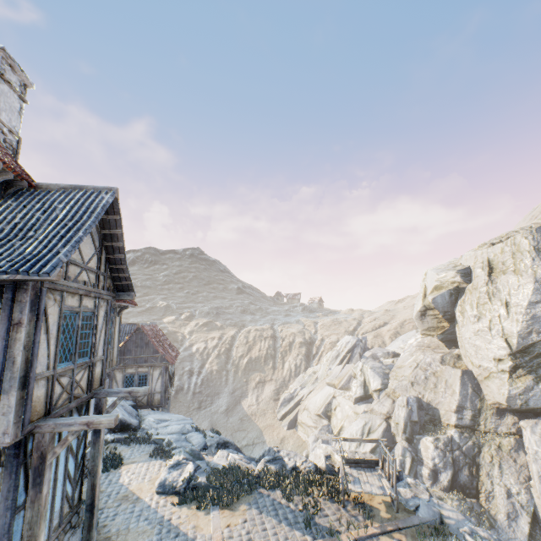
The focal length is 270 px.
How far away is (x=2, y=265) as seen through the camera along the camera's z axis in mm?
5184

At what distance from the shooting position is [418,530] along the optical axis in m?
7.52

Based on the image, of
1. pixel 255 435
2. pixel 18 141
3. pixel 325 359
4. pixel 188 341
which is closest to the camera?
pixel 18 141

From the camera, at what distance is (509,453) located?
20.1m

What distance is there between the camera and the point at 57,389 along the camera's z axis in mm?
6336

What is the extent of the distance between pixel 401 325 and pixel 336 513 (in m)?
51.8

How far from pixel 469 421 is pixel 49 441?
28.8 meters

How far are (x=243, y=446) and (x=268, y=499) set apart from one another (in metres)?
27.3

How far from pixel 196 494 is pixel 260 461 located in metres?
2.88

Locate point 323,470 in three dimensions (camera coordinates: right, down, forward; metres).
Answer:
(2.09, 7.90, 10.70)

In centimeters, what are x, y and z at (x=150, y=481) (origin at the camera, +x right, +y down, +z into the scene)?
(-467, 824, 1057)

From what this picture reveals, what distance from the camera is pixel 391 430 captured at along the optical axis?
1009 inches

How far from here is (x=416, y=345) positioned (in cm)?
3338

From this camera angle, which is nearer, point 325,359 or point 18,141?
point 18,141

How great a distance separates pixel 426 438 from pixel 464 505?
16.1 ft

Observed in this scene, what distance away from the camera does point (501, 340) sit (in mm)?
21641

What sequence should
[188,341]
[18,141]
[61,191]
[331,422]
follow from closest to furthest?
[61,191]
[18,141]
[331,422]
[188,341]

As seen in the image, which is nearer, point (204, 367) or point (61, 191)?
point (61, 191)

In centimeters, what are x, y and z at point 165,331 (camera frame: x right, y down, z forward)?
(-2388, 1391, 6138)

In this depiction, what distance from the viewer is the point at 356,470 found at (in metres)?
9.64

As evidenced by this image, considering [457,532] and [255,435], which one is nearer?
[457,532]

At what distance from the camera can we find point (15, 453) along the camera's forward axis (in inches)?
210

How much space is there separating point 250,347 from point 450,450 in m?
39.1
